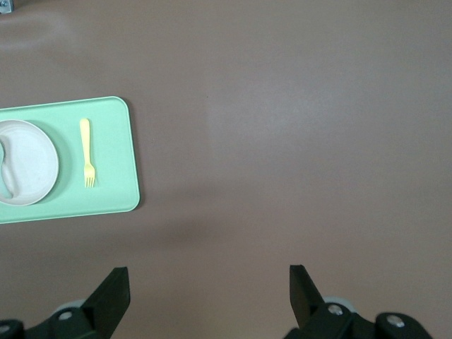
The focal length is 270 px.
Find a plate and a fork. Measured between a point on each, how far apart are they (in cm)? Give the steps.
Plate: pixel (32, 173), depth ≈ 63.5 cm
Fork: pixel (87, 152), depth ≈ 63.0 cm
Difference across the image ≈ 14.2 cm
Depth difference = 63.5 − 63.0 = 0.5 cm
Distance = √(difference across the image² + depth difference²) = √(14.2² + 0.5²) = 14.2 cm
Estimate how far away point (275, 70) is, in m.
0.60
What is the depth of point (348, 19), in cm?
59.0
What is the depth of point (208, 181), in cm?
63.3
